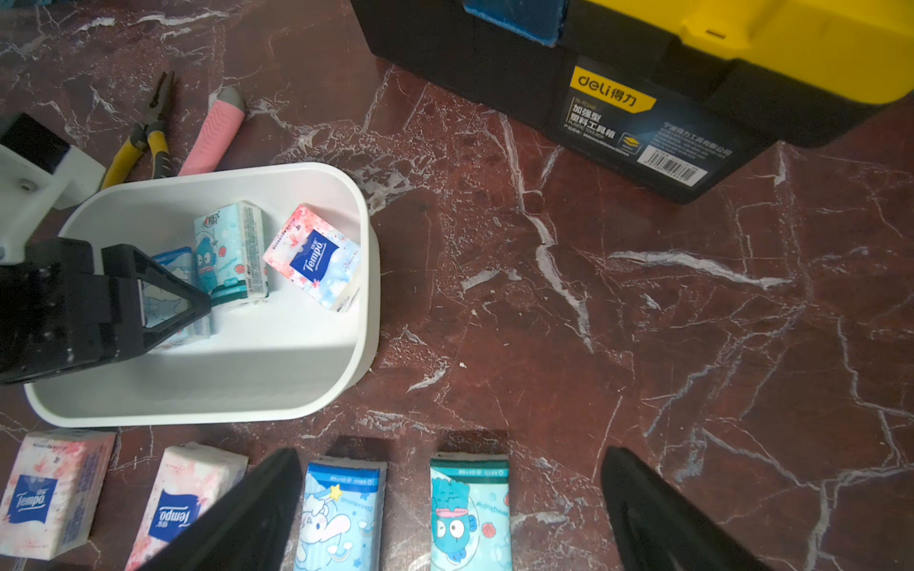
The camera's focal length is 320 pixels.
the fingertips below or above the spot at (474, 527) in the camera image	above
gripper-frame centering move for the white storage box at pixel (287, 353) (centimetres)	left by 13.6 and down by 8.2
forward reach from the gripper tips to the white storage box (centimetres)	15.0
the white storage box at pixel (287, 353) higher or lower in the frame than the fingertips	higher
